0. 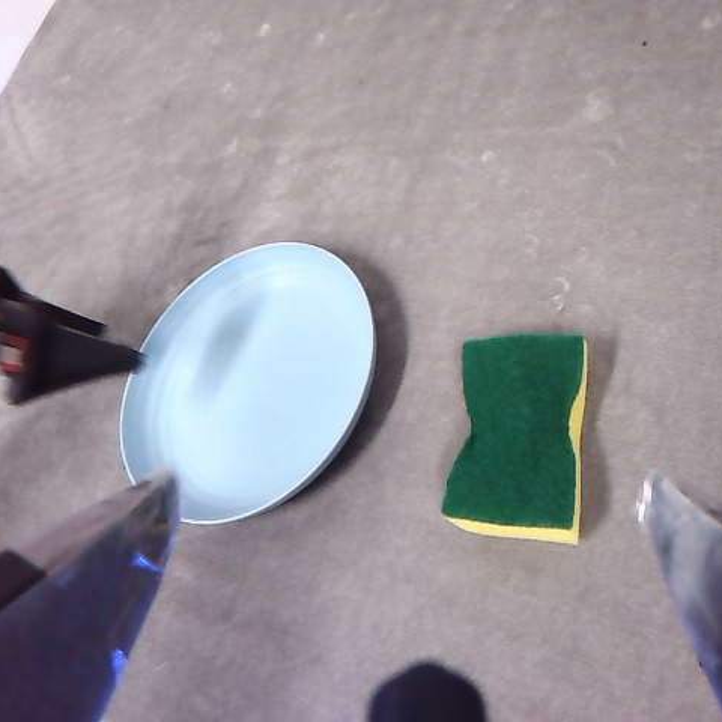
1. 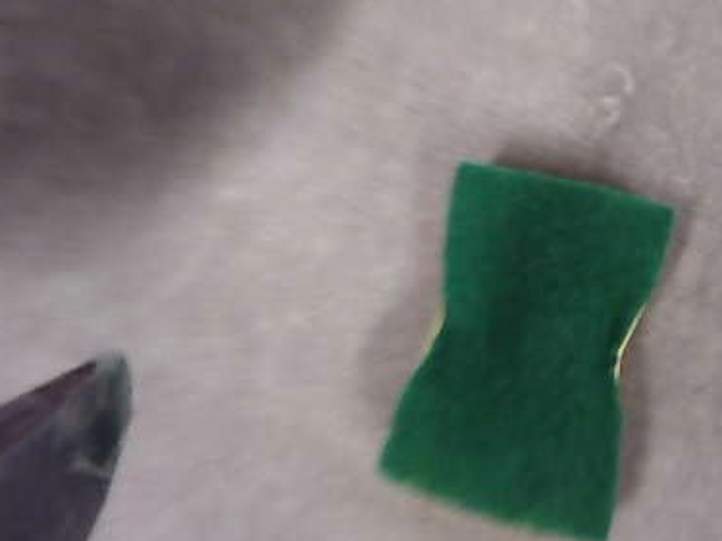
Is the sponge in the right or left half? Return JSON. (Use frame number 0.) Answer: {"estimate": "right"}
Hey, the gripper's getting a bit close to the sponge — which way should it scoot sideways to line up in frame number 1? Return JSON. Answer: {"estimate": "right"}
